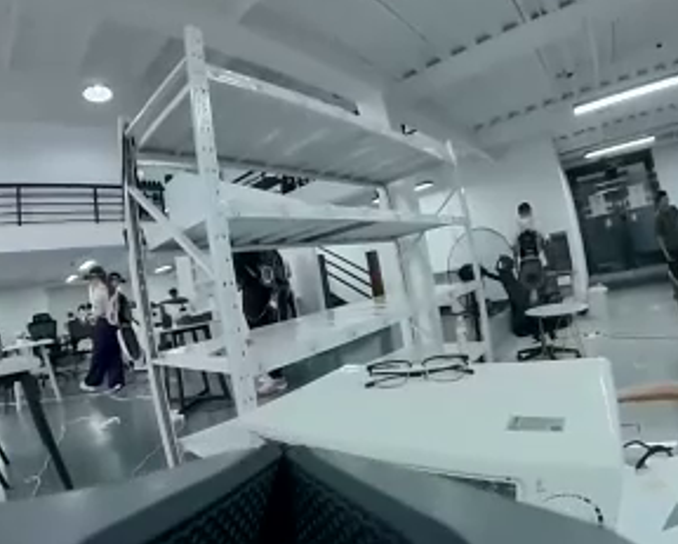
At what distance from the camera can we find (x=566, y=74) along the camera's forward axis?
332.1 cm

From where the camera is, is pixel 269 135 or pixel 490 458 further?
pixel 269 135

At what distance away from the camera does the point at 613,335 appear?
3505 millimetres

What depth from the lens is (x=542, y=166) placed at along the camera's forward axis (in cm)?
474.4

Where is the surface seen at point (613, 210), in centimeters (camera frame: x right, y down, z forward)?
(417.2, -91.6, 475.9)

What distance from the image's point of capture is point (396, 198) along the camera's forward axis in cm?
274.2

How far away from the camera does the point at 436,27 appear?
2.405 metres

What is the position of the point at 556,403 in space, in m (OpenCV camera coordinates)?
(0.218, 0.128, 0.318)

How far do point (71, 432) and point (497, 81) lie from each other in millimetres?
5202

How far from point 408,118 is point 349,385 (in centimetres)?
316.1

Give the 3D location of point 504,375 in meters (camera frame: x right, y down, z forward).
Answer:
(0.215, 0.131, 0.433)

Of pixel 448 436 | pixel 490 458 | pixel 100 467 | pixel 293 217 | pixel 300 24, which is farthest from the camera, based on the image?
pixel 300 24

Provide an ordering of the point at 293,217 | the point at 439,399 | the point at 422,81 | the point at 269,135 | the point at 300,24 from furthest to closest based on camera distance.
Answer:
the point at 422,81
the point at 300,24
the point at 269,135
the point at 293,217
the point at 439,399

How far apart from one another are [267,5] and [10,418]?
4.462 m

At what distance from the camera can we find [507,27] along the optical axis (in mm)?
2468

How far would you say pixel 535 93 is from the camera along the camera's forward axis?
3736 mm

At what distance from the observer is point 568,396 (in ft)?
1.075

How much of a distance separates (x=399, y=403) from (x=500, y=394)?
0.116 meters

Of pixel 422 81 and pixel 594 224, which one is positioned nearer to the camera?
pixel 422 81

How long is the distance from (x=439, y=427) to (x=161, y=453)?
2233 mm

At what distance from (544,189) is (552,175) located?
223 millimetres

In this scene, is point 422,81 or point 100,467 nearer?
point 100,467

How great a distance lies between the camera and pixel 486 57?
108.59 inches
